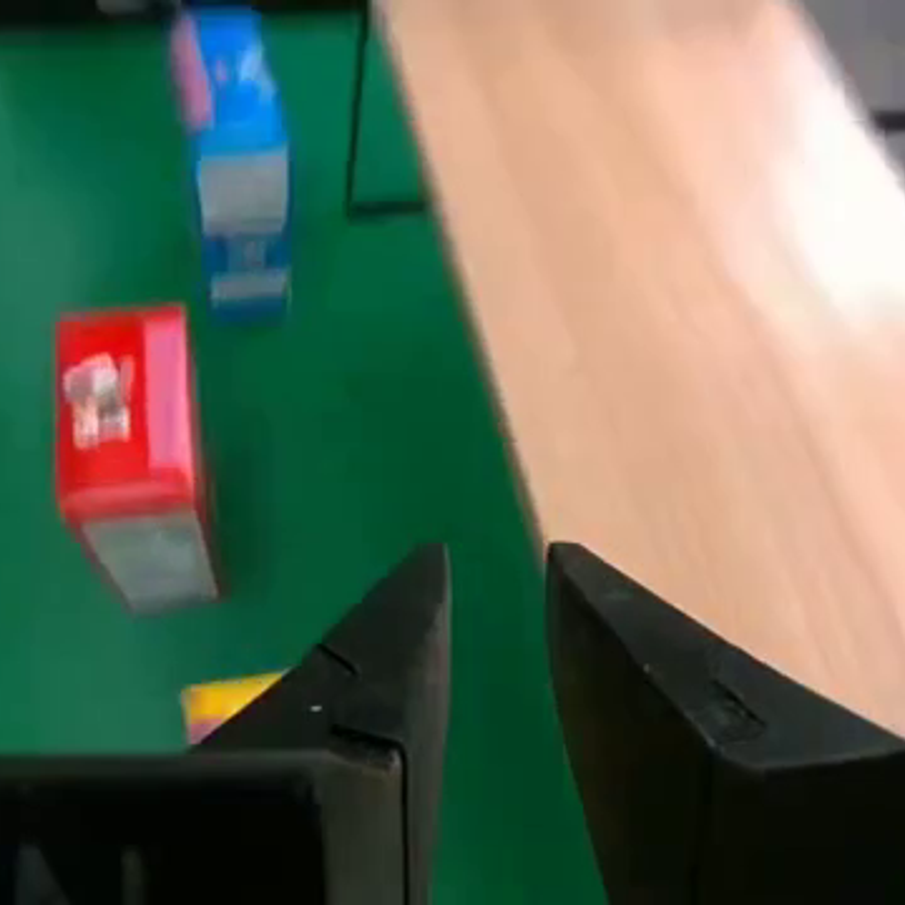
Could you figure out which of the red box located at 131,486 and the blue cereal box located at 222,66 is farther away? Answer in JSON.
Answer: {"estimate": "blue cereal box"}
How broad is the red box located at 131,486 (cm)? Answer in JSON.
Answer: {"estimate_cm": 4.4}
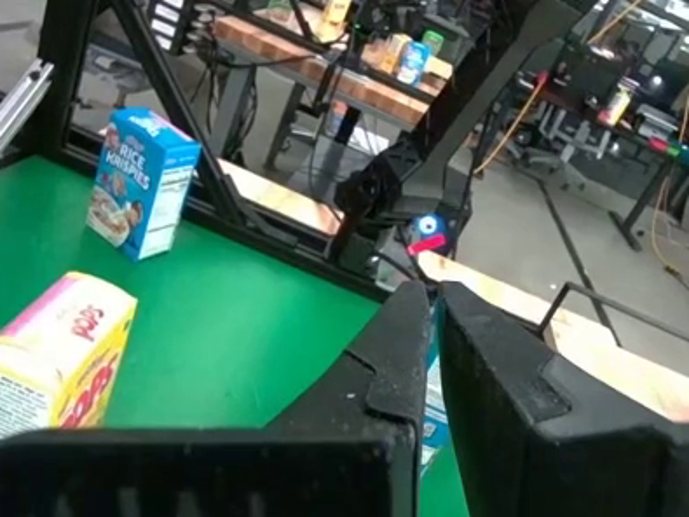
How broad is the blue cereal box located at 150,154 (cm)? Answer in JSON.
Answer: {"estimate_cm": 8.1}
